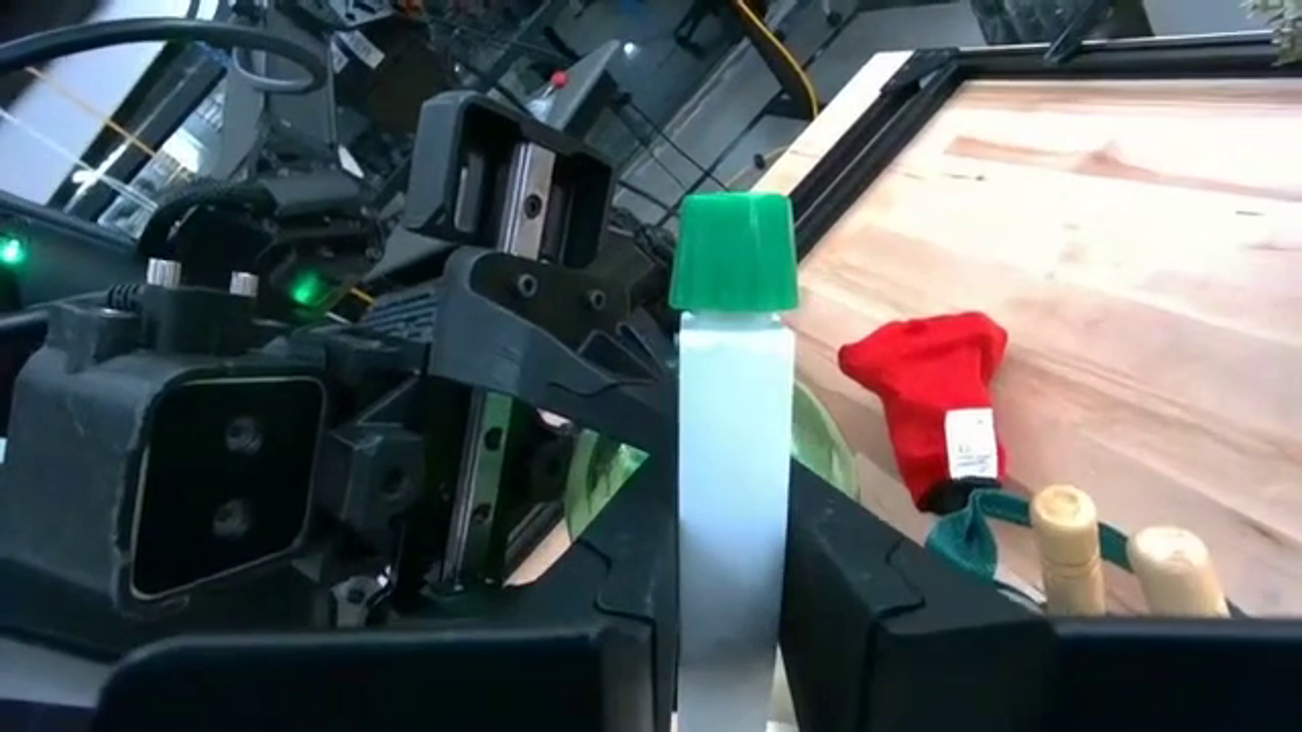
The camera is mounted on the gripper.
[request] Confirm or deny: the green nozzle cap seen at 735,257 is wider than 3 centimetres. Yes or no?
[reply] No.
